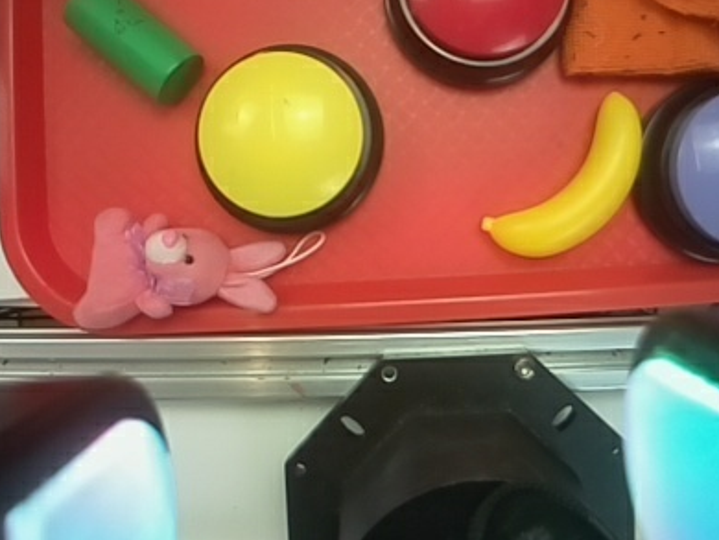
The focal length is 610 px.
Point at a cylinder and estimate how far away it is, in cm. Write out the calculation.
Pixel: (129, 41)
Edge pixels: (110, 66), (153, 15)
Apparent span = sqrt((153 - 110)**2 + (66 - 15)**2) = 67 px
Actual span ~ 3.0 cm
Depth = focal length * actual span / apparent span = 610 * 3.0 / 67 = 27.3 cm
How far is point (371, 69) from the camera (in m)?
0.286
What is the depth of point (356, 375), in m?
0.279
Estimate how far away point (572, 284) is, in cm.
27.9
